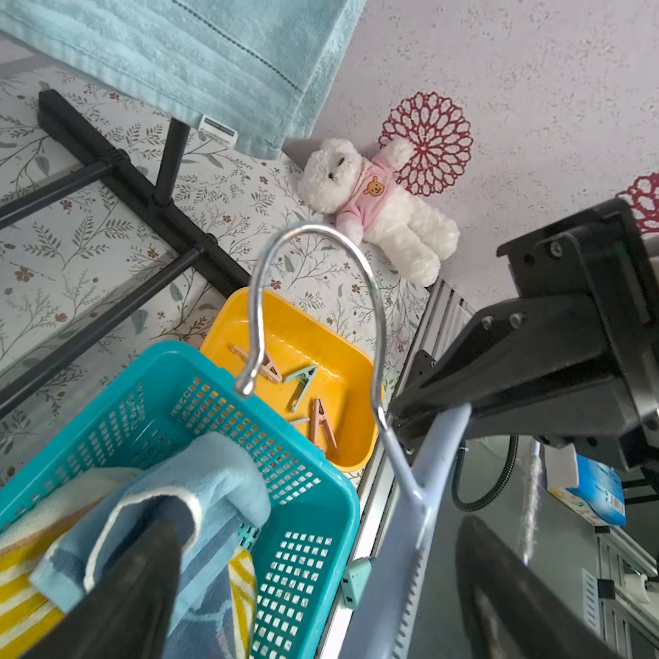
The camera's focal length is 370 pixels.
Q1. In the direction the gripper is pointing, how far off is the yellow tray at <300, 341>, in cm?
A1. 40.0 cm

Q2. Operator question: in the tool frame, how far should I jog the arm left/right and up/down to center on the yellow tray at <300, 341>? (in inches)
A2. left 1.3 in; down 6.6 in

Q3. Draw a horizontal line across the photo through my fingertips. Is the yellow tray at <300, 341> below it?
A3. no

